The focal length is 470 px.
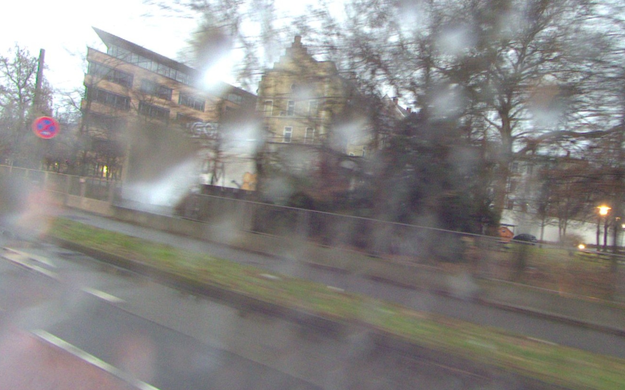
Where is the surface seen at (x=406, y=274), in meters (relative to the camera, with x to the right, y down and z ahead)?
(2.03, 1.65, 9.89)

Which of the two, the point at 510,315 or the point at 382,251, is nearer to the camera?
the point at 510,315

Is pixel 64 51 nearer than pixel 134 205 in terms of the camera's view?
Yes

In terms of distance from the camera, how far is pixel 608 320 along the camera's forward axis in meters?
7.37

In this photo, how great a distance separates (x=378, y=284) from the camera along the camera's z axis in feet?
32.1

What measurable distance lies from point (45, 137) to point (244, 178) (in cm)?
1871

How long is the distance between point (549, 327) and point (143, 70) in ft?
41.2

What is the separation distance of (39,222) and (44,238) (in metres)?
3.00

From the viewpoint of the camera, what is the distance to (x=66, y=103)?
47.0 ft

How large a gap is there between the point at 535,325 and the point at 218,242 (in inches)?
363

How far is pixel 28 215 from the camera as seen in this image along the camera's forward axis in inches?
642

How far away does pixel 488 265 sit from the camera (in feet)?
28.9

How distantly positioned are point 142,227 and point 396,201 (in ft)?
29.0

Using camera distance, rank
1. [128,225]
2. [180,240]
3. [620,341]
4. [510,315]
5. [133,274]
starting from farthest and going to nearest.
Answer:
[128,225] > [180,240] > [133,274] > [510,315] > [620,341]

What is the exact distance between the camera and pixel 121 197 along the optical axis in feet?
59.1

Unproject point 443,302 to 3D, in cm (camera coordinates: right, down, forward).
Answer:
(244, 194, 844)

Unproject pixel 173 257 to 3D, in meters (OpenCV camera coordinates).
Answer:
(-2.85, 1.26, 9.99)

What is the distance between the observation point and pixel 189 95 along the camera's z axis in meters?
16.3

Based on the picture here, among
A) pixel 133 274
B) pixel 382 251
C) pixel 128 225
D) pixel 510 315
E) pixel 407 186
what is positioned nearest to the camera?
pixel 510 315

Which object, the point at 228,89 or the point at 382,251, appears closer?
the point at 382,251

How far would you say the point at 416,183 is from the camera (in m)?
17.7

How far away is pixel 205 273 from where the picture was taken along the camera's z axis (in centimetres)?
868

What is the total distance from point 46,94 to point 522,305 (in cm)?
1350
